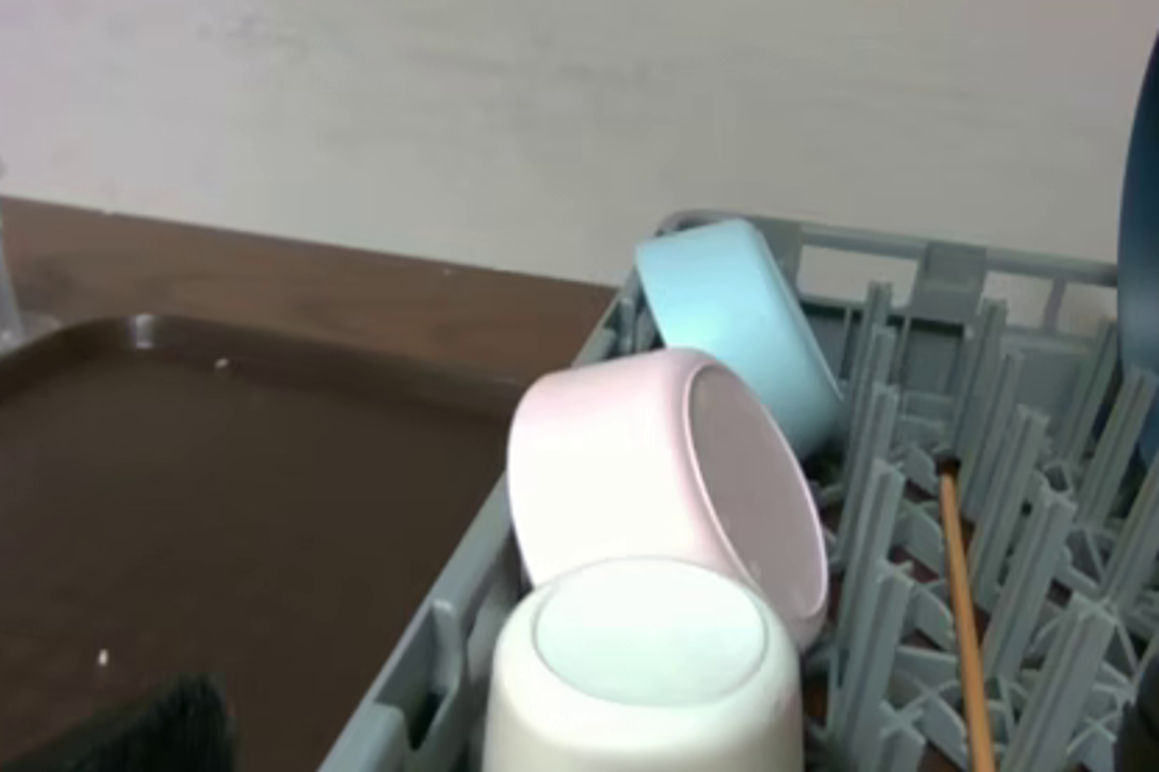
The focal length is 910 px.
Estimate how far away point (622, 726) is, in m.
0.148
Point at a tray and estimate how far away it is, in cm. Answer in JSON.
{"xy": [174, 500], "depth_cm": 39.0}
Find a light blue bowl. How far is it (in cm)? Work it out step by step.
Position in the image: (722, 302)
Opposite edges: (688, 233), (799, 455)
Apparent span = √((799 − 688)² + (455 − 233)²) = 248 px
Physical span ≈ 9.7 cm
Distance from the camera = focal length × physical span / apparent span = 910 × 9.7 / 248 = 35.6 cm
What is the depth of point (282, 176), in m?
0.643
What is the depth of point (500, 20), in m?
0.563
